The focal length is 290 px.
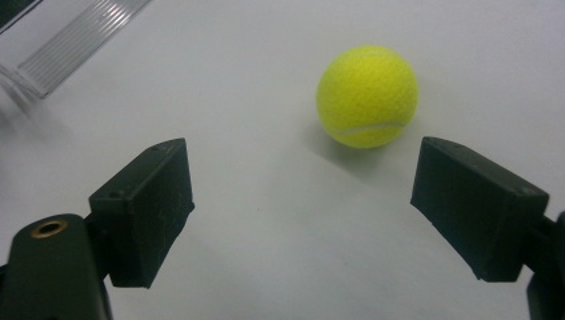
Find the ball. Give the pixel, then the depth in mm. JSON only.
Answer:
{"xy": [367, 95], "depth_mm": 166}

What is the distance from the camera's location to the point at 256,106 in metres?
0.259

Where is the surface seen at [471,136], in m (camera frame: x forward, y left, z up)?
(0.202, -0.133, 0.017)

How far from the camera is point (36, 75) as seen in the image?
362 mm

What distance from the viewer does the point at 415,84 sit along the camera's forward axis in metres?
0.177

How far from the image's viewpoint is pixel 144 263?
0.234ft

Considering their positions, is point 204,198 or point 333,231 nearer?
point 333,231

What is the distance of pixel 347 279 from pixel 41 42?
491mm

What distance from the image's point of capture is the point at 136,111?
0.957ft

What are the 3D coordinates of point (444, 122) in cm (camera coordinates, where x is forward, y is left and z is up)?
(21.2, -12.0, 2.9)

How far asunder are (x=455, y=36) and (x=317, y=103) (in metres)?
0.148

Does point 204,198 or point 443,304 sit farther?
point 204,198

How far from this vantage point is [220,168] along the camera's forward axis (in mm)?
238

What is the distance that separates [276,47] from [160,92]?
127mm

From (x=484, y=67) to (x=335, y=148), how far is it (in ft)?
0.436

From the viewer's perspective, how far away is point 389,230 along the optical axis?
18.7 cm

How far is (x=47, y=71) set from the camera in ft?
1.183

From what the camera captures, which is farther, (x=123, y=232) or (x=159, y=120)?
(x=159, y=120)
